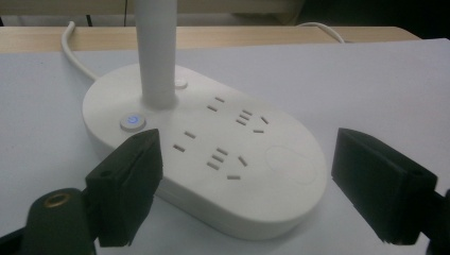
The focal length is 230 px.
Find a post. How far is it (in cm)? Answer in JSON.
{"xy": [156, 52], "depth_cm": 13.2}
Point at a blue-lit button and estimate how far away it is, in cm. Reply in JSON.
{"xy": [132, 121], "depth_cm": 14.8}
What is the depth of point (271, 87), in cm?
25.7
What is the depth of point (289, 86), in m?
0.26
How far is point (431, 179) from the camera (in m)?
0.07
